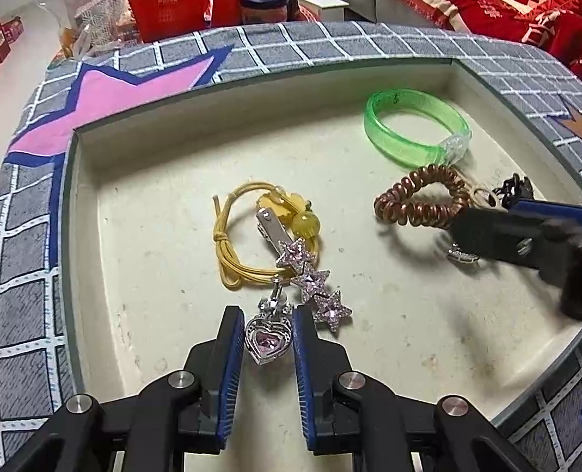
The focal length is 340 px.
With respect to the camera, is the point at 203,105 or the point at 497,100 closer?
the point at 203,105

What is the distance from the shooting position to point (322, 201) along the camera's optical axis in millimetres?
173

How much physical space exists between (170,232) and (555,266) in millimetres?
161

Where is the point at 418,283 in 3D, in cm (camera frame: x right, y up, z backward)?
(6.1, -2.2, -15.0)

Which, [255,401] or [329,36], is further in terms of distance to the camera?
[329,36]

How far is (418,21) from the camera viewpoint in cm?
103.8

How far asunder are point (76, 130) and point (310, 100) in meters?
0.14

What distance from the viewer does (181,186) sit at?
0.17 meters

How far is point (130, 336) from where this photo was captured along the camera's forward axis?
0.13 metres

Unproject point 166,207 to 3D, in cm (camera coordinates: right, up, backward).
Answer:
(-6.5, 1.5, -16.7)

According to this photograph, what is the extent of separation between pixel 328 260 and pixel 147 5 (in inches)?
23.68

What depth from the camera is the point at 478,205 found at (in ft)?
0.56

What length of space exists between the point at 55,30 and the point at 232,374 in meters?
2.92

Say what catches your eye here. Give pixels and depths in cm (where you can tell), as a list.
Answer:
- silver heart pendant (268, 341): 12.7 cm
- yellow hair tie (245, 234)
- cream tray (136, 250): 15.3 cm
- star hair clip (310, 277): 14.2 cm

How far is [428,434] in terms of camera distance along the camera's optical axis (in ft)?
0.21

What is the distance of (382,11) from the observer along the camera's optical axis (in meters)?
1.21

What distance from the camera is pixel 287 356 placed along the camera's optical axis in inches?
5.08

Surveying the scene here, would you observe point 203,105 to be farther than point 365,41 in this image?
No
